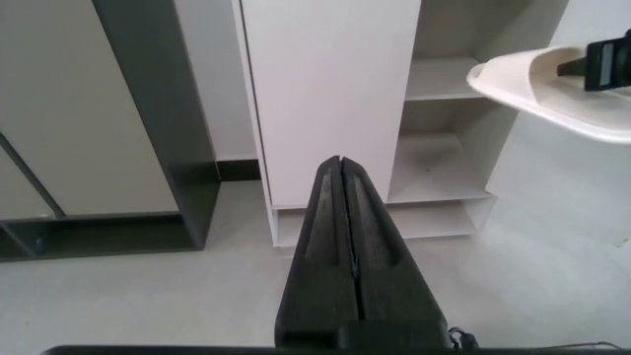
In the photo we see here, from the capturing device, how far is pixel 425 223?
0.831m

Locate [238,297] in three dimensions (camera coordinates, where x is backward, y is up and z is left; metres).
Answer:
(-0.723, -0.260, 0.172)

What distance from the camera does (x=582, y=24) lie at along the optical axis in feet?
1.682

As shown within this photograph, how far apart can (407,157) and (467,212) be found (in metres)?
0.214

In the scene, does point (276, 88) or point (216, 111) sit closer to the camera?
point (276, 88)

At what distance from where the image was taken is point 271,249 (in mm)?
815

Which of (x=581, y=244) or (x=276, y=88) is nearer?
(x=276, y=88)

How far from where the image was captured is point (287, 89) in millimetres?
562

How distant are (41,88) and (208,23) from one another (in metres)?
0.366

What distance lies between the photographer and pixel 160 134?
0.624 metres

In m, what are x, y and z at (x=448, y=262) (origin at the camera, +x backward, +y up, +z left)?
(-0.775, -0.196, -0.322)

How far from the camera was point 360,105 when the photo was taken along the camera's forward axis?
0.584 metres

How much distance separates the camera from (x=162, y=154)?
2.068 feet

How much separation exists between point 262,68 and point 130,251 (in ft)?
1.916

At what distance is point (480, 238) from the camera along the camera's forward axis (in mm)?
827

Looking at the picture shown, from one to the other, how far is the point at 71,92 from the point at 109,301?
46.1cm
